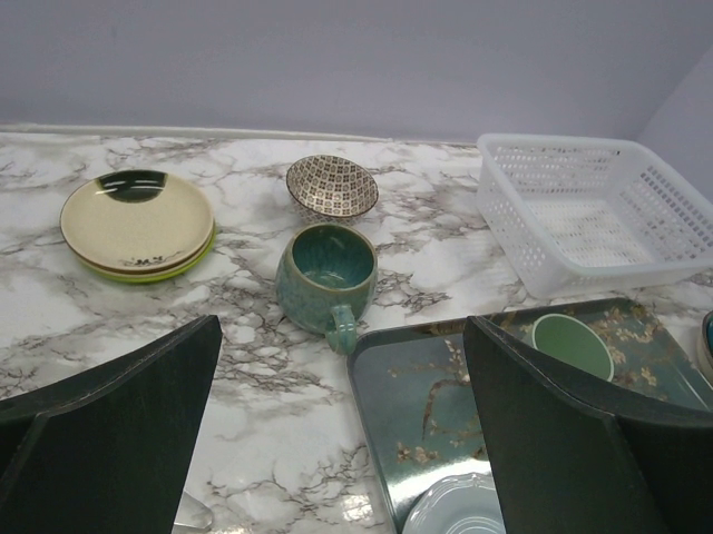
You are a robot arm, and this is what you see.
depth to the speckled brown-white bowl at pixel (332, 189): 597 millimeters
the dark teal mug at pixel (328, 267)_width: 98 millimeters
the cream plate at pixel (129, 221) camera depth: 487 millimeters
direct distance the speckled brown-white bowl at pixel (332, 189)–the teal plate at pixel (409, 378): 279 millimeters
